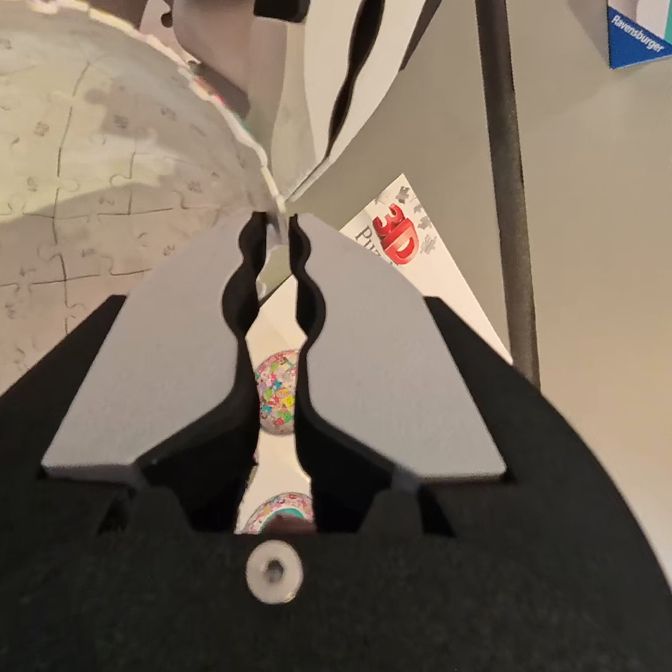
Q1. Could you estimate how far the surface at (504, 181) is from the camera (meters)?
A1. roughly 0.276 meters

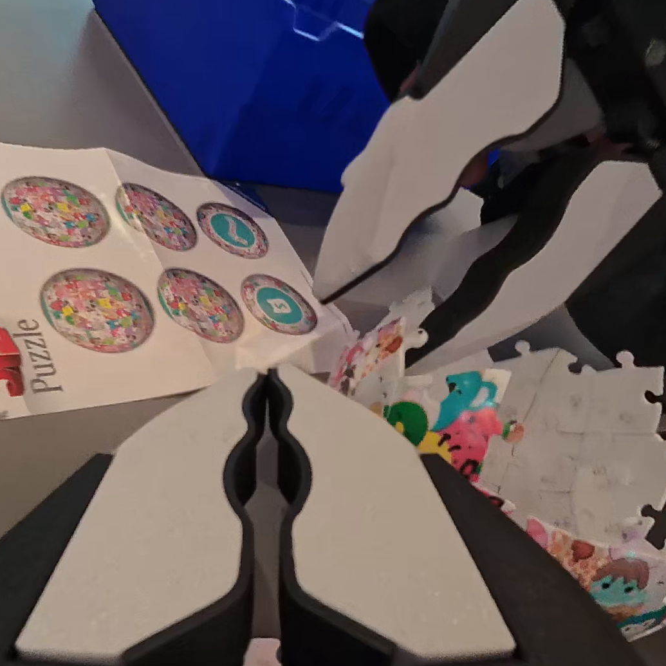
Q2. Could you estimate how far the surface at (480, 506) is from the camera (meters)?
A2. roughly 0.084 meters

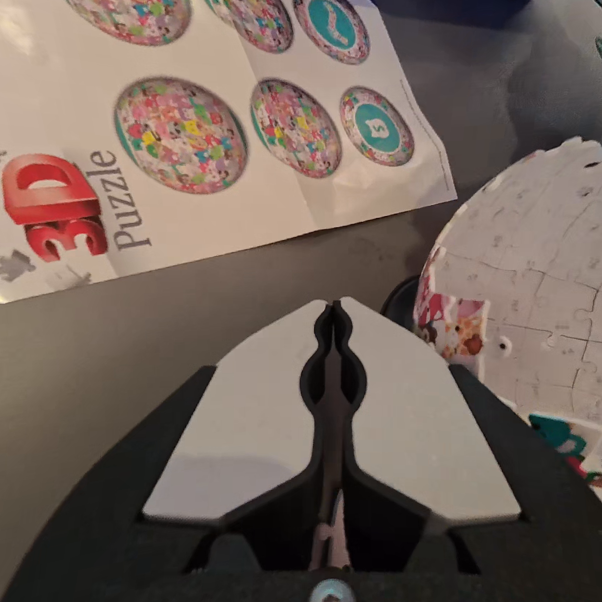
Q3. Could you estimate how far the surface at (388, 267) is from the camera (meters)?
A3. roughly 0.183 meters

